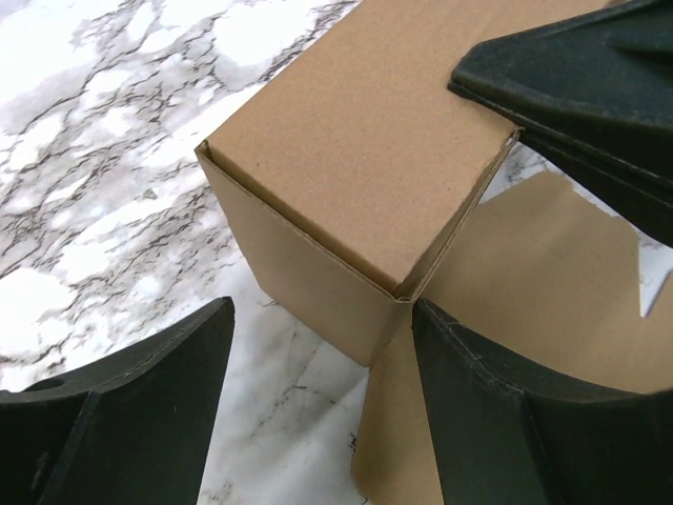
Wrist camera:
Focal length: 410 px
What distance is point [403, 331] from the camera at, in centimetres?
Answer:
19.1
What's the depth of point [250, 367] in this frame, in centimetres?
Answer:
17.8
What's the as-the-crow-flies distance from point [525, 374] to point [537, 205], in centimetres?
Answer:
16.5
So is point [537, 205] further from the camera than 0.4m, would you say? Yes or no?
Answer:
no
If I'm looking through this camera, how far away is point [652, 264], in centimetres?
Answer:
21.9
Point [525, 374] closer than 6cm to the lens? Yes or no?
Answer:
no
